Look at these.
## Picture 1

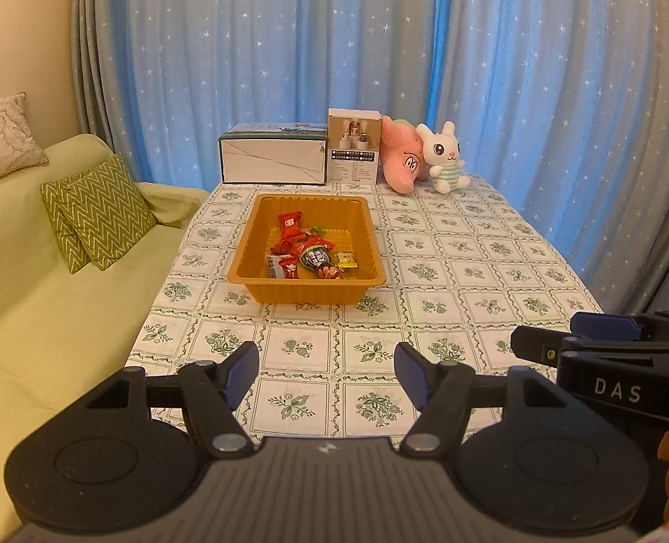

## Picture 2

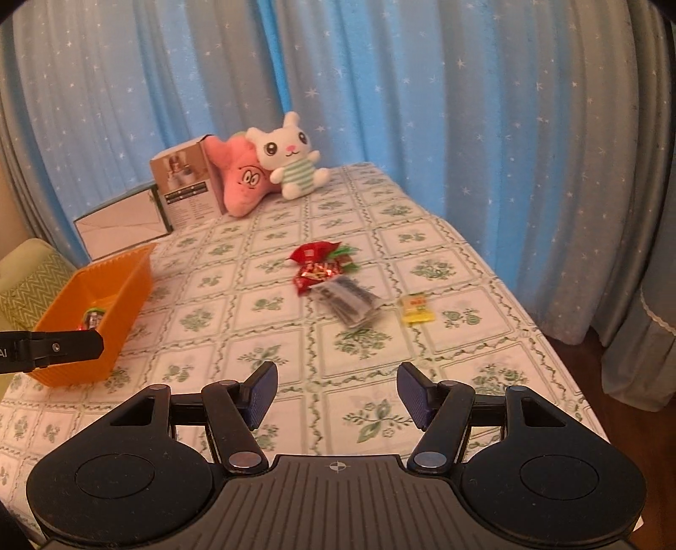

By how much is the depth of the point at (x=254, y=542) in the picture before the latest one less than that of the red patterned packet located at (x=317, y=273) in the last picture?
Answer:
0.342 m
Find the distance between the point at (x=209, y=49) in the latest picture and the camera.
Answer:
approx. 0.659 m
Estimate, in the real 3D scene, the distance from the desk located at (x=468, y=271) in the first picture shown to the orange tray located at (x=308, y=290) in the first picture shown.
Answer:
approx. 0.307 m
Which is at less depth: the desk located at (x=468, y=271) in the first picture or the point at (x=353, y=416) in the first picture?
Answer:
the point at (x=353, y=416) in the first picture
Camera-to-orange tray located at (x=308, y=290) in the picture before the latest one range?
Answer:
approx. 0.453 m
